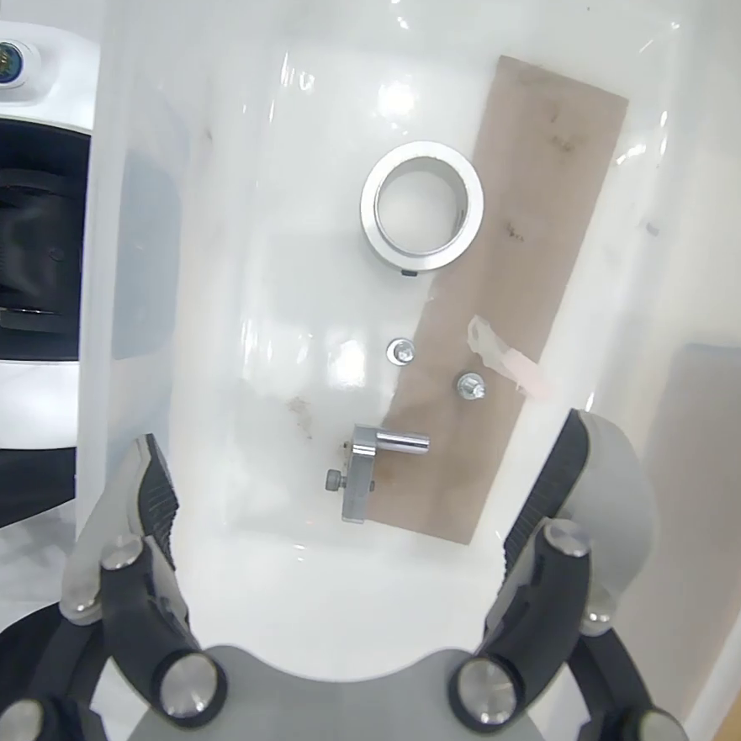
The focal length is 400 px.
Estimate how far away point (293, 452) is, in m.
0.20
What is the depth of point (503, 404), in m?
0.19
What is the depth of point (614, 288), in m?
0.18
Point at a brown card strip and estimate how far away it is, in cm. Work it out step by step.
Position in the image: (549, 129)
Opposite edges: (420, 532), (565, 77)
Span in the image = √((565 − 420)² + (532 − 77)²) = 478 px
Physical span ≈ 21.5 cm
Depth = focal length × physical span ÷ span in the image = 400 × 21.5 ÷ 478 = 18.0 cm
